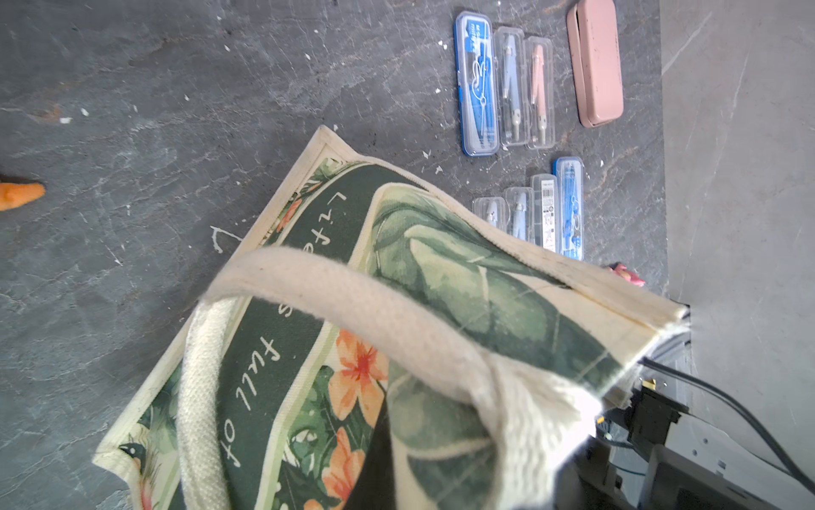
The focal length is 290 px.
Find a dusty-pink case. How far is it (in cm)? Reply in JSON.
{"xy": [592, 16], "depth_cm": 40.2}
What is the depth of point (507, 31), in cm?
37.1
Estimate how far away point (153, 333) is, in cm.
26.2
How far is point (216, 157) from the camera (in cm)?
26.9
